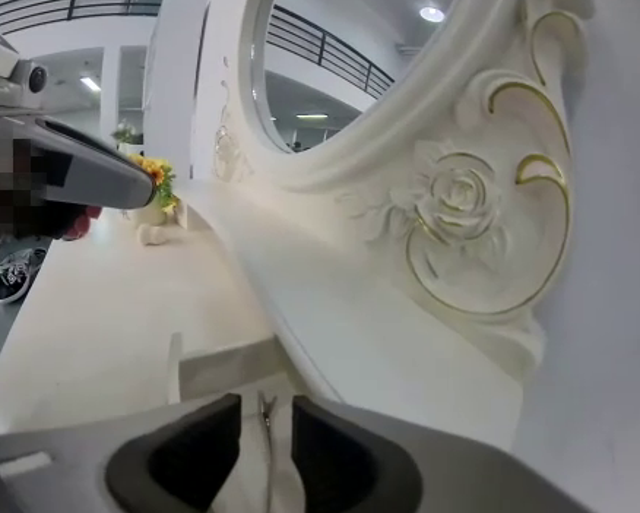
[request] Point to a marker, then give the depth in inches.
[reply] Can't see any marker.
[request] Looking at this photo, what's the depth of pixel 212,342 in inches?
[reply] 7.9 inches.
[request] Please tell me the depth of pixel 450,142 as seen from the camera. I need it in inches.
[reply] 6.5 inches.
